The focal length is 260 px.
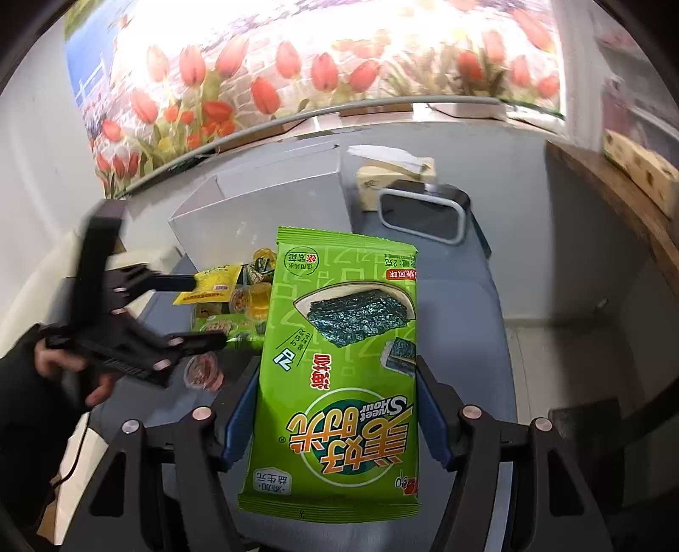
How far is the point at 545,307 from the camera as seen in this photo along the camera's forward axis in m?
0.75

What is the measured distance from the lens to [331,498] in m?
0.08

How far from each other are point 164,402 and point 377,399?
0.30 m

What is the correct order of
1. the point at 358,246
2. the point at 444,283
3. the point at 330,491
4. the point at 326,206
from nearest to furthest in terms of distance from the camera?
the point at 330,491
the point at 358,246
the point at 444,283
the point at 326,206

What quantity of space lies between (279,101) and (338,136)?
16.4 centimetres

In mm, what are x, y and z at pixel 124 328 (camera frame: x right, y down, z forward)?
(-157, 26, 148)

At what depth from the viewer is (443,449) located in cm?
6.7

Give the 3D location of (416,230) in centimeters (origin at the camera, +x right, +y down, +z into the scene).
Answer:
(12.4, -9.5, 37.0)

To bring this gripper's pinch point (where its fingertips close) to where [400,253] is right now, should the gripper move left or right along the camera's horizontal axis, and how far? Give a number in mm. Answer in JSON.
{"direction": "right", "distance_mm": 33}

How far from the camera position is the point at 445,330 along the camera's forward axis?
0.839 feet

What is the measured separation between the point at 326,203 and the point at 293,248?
23.0cm

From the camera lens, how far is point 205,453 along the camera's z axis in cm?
5.8

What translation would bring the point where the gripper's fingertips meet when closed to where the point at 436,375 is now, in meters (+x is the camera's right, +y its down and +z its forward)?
(0.095, 0.041, 0.095)

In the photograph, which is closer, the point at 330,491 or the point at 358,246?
the point at 330,491

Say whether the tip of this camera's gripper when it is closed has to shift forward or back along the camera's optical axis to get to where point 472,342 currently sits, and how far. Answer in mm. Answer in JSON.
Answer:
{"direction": "forward", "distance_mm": 110}

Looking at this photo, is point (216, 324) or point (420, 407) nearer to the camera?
point (420, 407)

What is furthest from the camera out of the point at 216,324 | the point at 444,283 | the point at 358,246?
the point at 444,283

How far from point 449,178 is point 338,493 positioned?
2.081ft

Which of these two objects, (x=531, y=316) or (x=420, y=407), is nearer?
(x=420, y=407)

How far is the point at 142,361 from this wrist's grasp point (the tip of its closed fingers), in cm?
12.9

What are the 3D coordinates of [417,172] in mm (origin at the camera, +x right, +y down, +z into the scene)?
(129, -186, 357)

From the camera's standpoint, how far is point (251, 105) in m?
0.47

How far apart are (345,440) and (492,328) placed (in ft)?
0.74

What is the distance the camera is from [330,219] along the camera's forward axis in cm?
35.7

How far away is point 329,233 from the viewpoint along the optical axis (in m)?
0.14

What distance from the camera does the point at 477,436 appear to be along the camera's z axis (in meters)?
0.06

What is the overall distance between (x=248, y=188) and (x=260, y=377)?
1.703 ft
